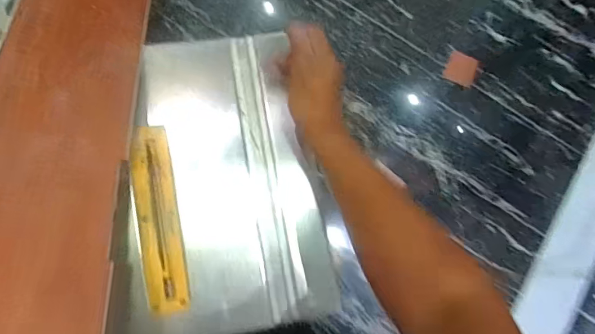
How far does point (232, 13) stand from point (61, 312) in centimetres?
67.2

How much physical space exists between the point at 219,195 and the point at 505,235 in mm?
638

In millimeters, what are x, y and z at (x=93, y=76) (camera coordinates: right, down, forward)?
(-260, -116, 546)

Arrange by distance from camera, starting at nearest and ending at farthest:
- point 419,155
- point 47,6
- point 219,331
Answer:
1. point 219,331
2. point 47,6
3. point 419,155

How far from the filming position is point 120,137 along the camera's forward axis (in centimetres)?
49.5

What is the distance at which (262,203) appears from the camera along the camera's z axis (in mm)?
575

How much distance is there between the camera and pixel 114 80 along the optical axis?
0.541 meters

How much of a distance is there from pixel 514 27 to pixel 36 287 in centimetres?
100.5

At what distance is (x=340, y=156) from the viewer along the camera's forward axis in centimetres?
45.9

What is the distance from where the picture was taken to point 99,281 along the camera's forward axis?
0.403 m

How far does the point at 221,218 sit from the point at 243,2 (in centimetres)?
51.9

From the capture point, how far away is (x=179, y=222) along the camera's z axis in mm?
558

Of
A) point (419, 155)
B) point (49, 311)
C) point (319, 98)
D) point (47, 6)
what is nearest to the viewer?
point (49, 311)

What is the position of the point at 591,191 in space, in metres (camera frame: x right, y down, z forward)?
(0.620, 0.052, 0.899)

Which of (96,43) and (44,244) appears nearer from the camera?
(44,244)

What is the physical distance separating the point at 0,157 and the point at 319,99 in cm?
35.9

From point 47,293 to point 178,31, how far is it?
60.2 centimetres

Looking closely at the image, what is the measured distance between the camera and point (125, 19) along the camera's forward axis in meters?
0.599

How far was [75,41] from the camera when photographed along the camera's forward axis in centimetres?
57.6

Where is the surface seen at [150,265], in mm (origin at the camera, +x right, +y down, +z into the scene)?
(-187, 126, 545)

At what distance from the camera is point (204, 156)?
1.884 ft

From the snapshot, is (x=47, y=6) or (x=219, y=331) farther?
(x=47, y=6)

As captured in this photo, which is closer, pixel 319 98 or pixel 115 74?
pixel 319 98
